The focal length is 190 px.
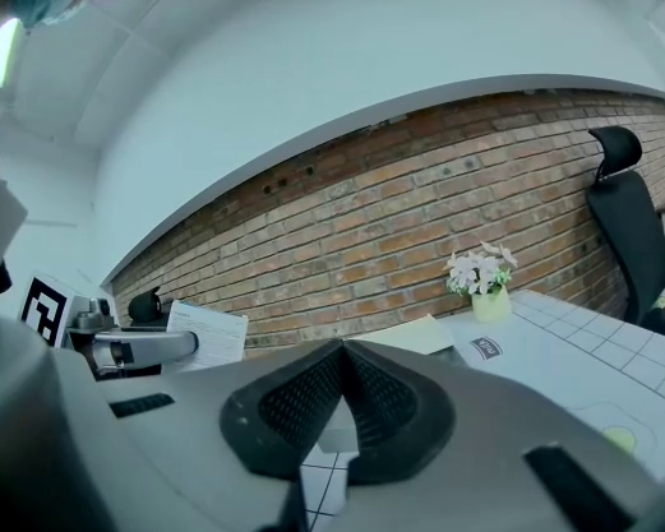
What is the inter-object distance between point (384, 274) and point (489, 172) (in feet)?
1.644

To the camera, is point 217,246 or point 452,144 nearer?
point 452,144

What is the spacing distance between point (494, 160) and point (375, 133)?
430 mm

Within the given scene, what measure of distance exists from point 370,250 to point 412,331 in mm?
304

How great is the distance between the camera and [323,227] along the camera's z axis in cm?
67.3

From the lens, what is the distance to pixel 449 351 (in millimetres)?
313

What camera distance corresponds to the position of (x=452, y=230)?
0.544m

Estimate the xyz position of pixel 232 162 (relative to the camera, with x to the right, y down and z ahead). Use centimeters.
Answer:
(-37.1, -37.4, 60.9)

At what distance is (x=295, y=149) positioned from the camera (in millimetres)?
601

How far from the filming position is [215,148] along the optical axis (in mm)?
639

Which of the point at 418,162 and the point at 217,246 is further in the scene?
the point at 217,246

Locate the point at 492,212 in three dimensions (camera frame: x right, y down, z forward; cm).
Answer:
(51.6, -16.4, 49.8)

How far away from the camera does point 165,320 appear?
80.9 cm

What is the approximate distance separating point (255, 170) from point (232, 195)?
218 mm

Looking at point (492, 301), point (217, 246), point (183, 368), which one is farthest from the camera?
point (217, 246)

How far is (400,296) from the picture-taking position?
611 mm

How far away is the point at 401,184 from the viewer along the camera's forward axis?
0.581 metres

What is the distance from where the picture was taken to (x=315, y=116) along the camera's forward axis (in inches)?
19.85

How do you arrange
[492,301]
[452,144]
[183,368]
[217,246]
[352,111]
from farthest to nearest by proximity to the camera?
[217,246] > [452,144] > [352,111] > [492,301] > [183,368]

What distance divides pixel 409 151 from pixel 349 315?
60.8cm

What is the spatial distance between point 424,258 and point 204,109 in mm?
1179

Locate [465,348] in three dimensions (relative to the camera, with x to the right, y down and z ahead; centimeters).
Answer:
(29.4, 19.1, 36.6)

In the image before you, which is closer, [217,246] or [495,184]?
[495,184]
